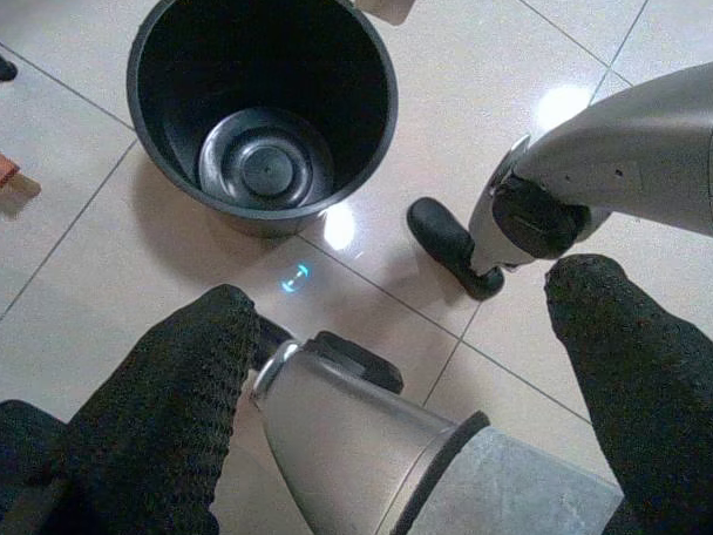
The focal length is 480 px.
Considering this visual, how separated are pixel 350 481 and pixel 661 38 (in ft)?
3.030

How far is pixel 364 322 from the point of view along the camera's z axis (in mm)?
679

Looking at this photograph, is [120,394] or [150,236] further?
[150,236]

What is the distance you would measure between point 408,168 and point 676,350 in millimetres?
648

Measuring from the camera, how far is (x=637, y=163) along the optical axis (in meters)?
0.268

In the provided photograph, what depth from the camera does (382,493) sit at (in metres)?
0.175

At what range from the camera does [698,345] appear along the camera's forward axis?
0.072m

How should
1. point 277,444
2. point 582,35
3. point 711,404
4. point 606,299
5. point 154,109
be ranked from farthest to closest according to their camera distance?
point 582,35 > point 154,109 > point 277,444 > point 606,299 > point 711,404

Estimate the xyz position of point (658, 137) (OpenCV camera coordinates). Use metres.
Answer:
(0.160, -0.069, 0.249)

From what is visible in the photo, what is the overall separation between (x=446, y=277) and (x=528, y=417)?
24.6 cm

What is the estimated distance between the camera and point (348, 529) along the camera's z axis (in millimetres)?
177

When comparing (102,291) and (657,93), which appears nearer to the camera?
(657,93)

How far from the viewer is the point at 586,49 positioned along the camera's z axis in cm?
76.2

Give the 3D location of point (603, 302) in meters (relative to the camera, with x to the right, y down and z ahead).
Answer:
(0.045, 0.006, 0.086)

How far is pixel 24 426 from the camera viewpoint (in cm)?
50.6

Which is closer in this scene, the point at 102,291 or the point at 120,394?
the point at 120,394

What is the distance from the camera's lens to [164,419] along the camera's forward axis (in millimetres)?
66

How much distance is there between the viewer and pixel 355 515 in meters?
0.176

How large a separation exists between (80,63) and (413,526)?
68.8 cm

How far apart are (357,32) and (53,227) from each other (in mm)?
444

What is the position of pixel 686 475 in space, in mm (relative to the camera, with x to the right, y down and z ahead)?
(54, 34, 78)

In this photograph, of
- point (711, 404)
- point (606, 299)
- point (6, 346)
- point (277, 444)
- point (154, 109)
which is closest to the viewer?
point (711, 404)

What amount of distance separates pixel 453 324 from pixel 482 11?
18.99 inches
